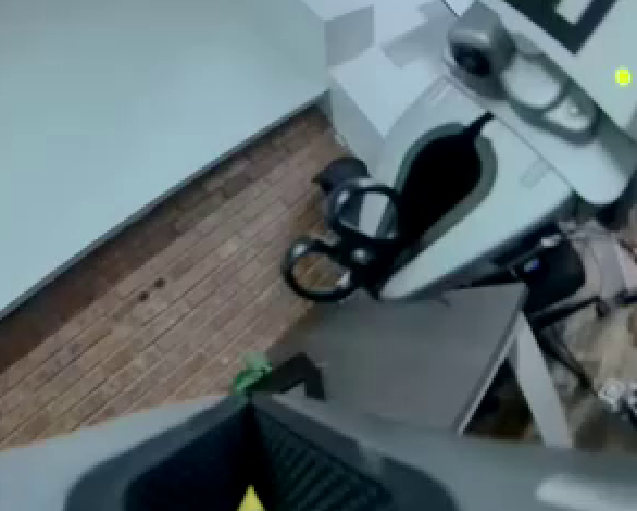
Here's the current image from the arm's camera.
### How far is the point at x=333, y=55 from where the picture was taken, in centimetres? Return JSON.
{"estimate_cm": 128.7}

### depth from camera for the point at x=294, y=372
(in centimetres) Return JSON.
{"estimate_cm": 77.1}

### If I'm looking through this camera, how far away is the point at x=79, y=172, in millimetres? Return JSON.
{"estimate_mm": 821}

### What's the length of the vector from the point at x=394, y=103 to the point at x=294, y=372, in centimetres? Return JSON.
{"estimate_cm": 125.8}

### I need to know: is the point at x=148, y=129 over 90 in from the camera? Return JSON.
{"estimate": false}

